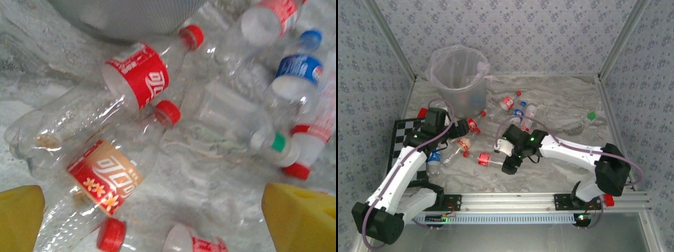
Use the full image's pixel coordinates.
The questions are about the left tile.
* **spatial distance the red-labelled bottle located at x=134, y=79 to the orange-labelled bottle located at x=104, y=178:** 9.5 cm
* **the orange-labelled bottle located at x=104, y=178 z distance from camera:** 20.2 cm
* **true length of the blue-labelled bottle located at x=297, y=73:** 14.6 cm
